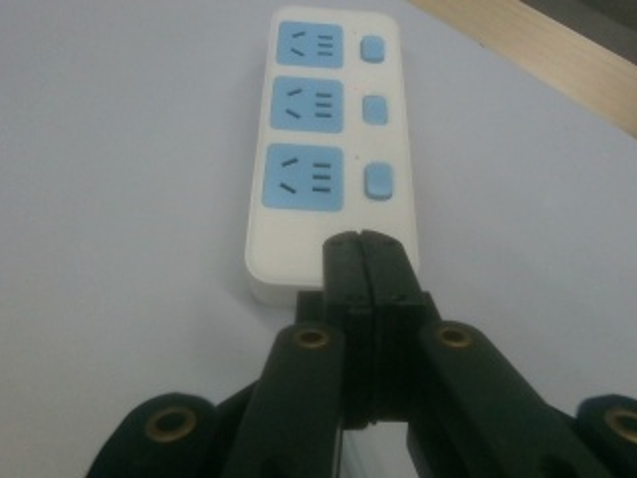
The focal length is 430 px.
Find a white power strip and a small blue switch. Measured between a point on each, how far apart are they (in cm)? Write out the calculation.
White power strip: pixel (333, 160), depth ≈ 19.6 cm
Small blue switch: pixel (377, 170), depth ≈ 19.4 cm
Gap across the image ≈ 2.0 cm
Depth gap = 19.6 - 19.4 = 0.2 cm
Straight-line distance = √(gap across the image² + depth gap²) = √(2.0² + 0.2²) = 2.0 cm
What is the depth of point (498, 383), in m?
0.061
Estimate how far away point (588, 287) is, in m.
0.211
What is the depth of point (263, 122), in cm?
20.2
